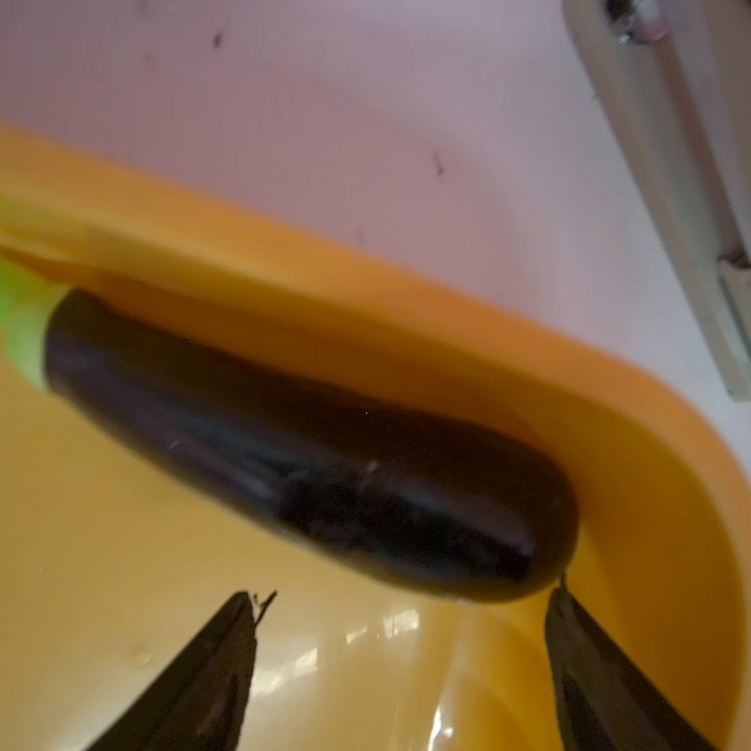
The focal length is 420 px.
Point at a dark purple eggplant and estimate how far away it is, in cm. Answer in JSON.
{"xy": [280, 442], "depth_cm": 9.2}
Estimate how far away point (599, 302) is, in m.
0.14
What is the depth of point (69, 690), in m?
0.12
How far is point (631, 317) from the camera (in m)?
0.14
